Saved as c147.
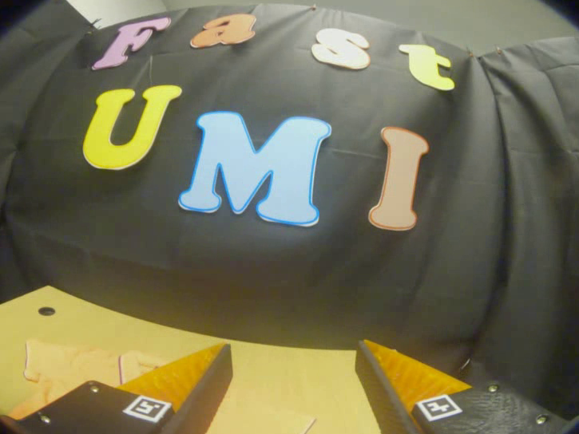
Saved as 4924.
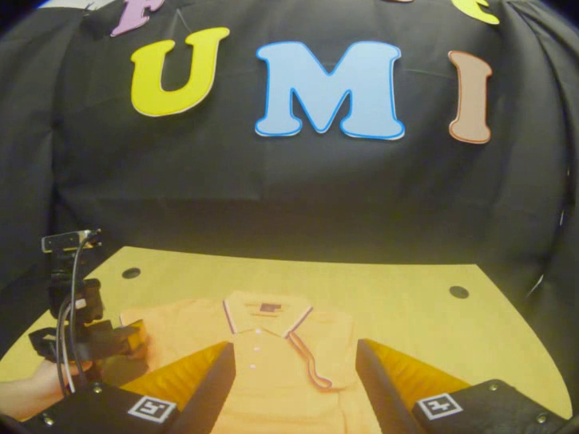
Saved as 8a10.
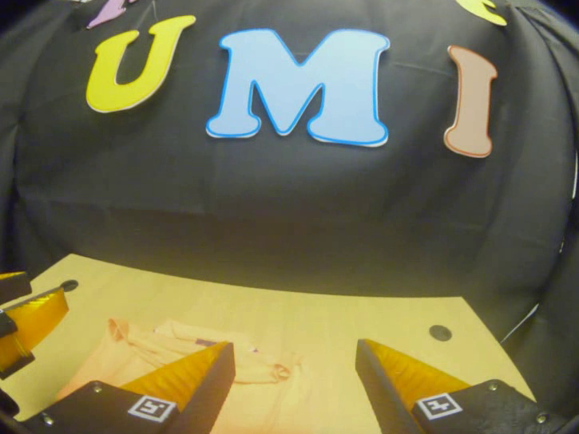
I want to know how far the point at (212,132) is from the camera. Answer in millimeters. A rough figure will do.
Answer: 468 mm.
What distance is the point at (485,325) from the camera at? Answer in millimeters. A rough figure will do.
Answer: 385 mm.
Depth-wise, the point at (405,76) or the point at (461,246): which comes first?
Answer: The point at (405,76).
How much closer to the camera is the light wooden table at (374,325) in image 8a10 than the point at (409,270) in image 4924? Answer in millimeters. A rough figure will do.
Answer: 164 mm.
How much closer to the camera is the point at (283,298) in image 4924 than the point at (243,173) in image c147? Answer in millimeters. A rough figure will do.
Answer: 113 mm.
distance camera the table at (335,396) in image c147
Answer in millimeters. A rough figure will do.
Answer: 371 mm.
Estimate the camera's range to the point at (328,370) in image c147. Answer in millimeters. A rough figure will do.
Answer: 466 mm.
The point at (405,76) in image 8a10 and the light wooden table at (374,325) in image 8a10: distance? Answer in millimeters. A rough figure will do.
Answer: 562 mm.
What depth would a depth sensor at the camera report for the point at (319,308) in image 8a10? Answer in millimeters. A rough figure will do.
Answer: 474 mm.
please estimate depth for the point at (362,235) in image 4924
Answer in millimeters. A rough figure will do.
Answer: 637 mm.
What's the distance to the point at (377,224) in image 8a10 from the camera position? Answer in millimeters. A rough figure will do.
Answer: 499 mm.
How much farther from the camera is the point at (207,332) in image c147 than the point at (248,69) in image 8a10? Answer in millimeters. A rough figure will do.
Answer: 141 mm.
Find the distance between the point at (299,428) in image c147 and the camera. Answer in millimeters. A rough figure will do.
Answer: 277 mm.
